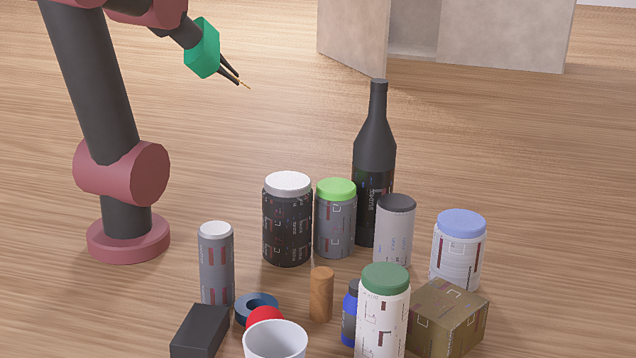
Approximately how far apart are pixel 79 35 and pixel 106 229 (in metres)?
0.357

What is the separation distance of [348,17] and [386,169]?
1.206 metres

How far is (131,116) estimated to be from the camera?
1.091 m

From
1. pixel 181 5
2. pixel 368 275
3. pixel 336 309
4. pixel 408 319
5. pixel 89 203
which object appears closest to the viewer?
pixel 368 275

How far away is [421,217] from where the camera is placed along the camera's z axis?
1.347 meters

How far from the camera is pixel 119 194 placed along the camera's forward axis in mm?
1111

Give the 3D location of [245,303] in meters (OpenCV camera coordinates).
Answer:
(-0.110, 0.189, 1.036)

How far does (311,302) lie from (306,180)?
0.712 feet

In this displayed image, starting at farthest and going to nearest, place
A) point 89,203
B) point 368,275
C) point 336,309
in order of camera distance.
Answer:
point 89,203, point 336,309, point 368,275

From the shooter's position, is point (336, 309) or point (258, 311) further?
point (336, 309)

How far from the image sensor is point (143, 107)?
188.5cm

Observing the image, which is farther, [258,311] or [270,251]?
[270,251]

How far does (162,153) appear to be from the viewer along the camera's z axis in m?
1.151

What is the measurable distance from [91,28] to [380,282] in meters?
0.537

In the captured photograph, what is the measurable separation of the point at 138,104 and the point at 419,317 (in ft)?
4.034

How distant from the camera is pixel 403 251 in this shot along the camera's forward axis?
45.09 inches

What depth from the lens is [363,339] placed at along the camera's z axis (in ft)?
2.974

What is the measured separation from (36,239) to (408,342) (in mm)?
696

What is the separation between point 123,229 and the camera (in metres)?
1.158

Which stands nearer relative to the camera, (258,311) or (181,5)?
(258,311)

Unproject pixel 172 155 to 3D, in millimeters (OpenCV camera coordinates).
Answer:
(-340, -55, 1591)

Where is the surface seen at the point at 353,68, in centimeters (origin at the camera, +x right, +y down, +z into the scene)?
(12.0, -37.1, 229.5)

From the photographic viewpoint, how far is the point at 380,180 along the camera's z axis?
1181 millimetres
